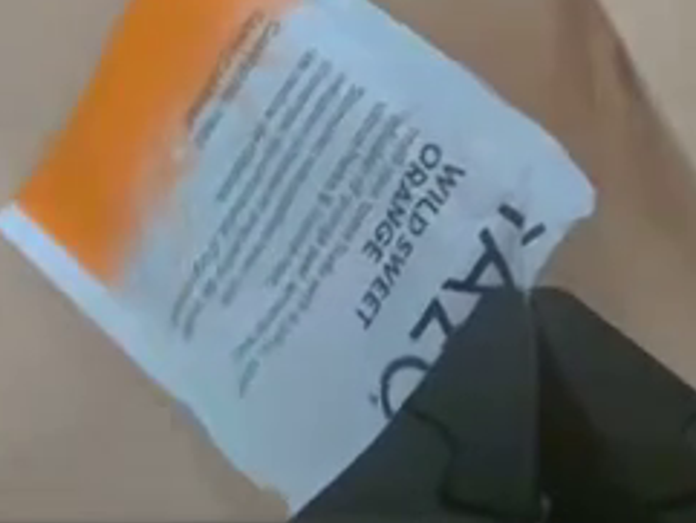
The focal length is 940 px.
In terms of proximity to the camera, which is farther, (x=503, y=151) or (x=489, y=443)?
(x=503, y=151)

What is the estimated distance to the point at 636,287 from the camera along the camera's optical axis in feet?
0.482

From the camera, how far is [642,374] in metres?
0.081

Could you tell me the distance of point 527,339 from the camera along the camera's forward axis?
0.090 metres

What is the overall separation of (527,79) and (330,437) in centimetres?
6.1

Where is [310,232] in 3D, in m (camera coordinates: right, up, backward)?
(-0.005, 0.004, -0.126)

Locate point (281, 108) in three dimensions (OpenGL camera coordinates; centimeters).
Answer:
(-0.9, 2.1, -12.6)

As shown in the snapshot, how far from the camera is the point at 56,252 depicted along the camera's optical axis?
0.148 meters

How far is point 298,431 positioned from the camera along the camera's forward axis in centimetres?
13.0

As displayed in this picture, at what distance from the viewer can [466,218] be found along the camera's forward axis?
117 millimetres

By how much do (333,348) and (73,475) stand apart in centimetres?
5.9

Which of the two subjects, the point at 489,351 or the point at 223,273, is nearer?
the point at 489,351

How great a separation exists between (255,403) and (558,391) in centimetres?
6.0

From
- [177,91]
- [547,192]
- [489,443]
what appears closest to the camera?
[489,443]

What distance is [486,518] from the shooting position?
59 mm

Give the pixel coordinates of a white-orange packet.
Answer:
(293, 195)

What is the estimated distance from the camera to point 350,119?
12.2cm

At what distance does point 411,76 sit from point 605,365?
50 millimetres
